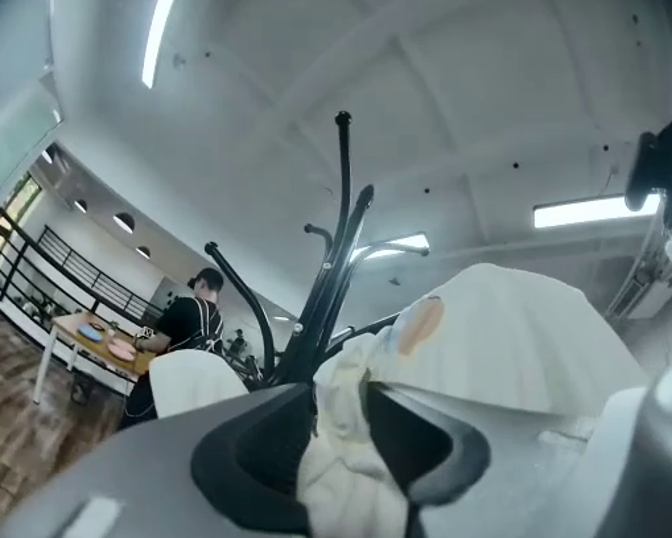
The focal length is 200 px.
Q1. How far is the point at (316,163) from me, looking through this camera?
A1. 2570 mm

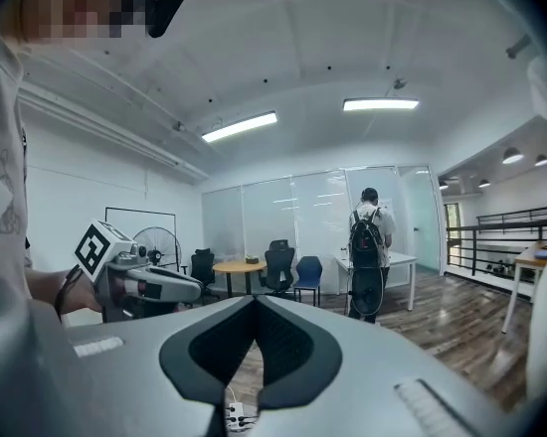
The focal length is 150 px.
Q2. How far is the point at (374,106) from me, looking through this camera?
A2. 1632 mm

